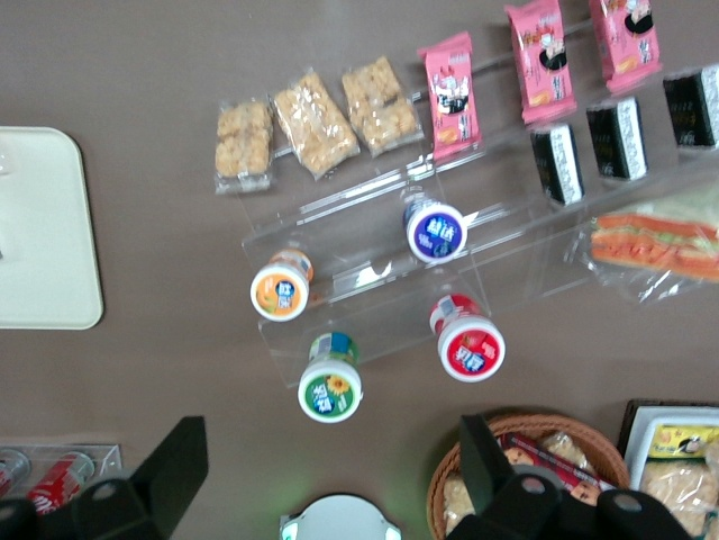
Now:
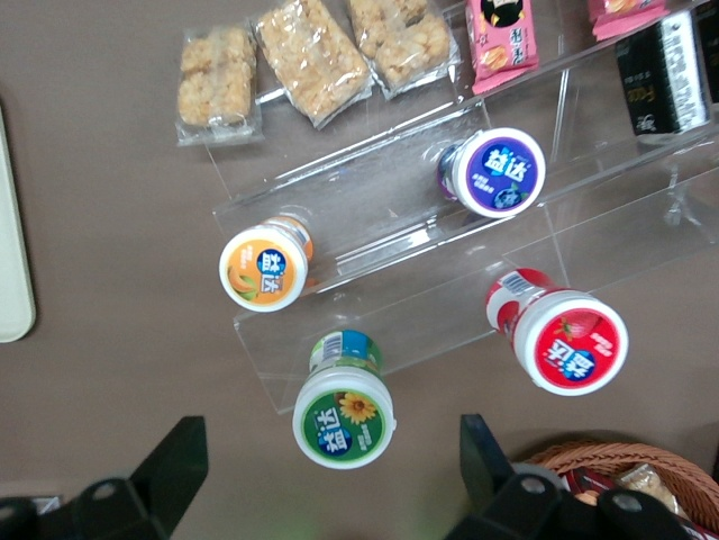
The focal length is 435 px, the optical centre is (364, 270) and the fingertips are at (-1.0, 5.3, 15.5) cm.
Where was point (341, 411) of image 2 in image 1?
[328, 387]
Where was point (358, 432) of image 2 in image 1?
[338, 399]
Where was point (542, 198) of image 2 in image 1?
[468, 247]
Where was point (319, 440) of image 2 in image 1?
[314, 404]
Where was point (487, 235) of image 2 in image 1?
[430, 271]
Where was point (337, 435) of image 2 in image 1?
[325, 401]
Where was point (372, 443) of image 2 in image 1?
[347, 406]
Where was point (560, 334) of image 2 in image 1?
[462, 343]
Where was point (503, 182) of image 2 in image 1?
[439, 241]
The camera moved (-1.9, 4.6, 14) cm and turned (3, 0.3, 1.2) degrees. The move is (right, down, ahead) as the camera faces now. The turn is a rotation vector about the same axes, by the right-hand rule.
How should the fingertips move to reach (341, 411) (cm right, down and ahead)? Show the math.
Match in image 1: (328, 387)
Lens distortion: small, but there's too little parallax to triangulate reliably
Depth by eye ≈ 22.8 cm
Right of the camera = (x - centre x) * depth / focal length = (341 - 364) * 22.8 / 435 = -1.2 cm
Down from the camera = (y - centre y) * depth / focal length = (411 - 270) * 22.8 / 435 = 7.4 cm
Offset = (right, down, depth) - fingertips = (-1.2, 7.4, 22.8) - (-1.0, 5.3, 15.5) = (-0.2, 2.1, 7.3) cm
Between the fingers? no
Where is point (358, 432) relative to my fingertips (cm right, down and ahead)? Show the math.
Match in image 1: (338, 399)
Lens distortion: small
Without the rotation = (338, 399) rotated by (-3, -0.3, -1.2) degrees = (338, 425)
Shift in x = 338 - 358 = -20 px
Pixels from centre = 338 - 364 = -26 px
Depth = (focal length * move right - pixels from centre * move ahead) / shift = (435 * (-1.9) - (-26) * 14) / (-20) = (-826.5 - (-364)) / (-20) = -462.5 / (-20) = 23.1 cm
Right of the camera = (x - centre x) * depth / focal length = (358 - 364) * 23.1 / 435 = -0.3 cm
Down from the camera = (y - centre y) * depth / focal length = (432 - 270) * 23.1 / 435 = 8.6 cm
Offset = (right, down, depth) - fingertips = (-0.3, 8.6, 23.1) - (-1.0, 5.3, 15.5) = (0.7, 3.3, 7.6) cm
Between the fingers? no
